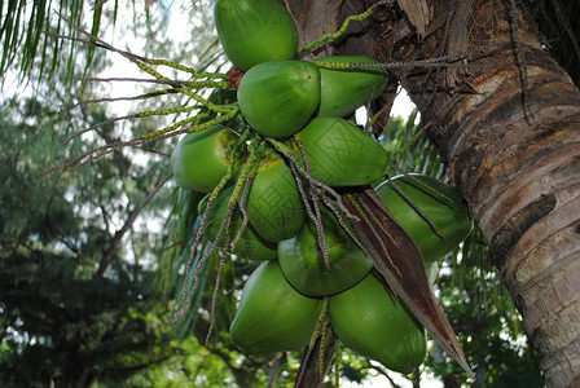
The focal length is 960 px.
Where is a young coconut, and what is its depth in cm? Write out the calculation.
Pixel: (378, 326)
Opposite edges: (338, 294), (421, 362)
Span in the image = √((421 − 338)² + (362 − 294)²) = 107 px
Physical span ≈ 22.1 cm
Depth = focal length × physical span / span in the image = 960 × 22.1 / 107 = 198.3 cm
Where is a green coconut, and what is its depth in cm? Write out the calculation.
Pixel: (429, 215)
Opposite edges: (391, 179), (460, 242)
Span in the image = √((460 − 391)² + (242 − 179)²) = 93 px
Physical span ≈ 19.9 cm
Depth = focal length × physical span / span in the image = 960 × 19.9 / 93 = 205.4 cm
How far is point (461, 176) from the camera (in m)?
1.932
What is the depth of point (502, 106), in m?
1.880
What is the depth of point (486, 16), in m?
1.972
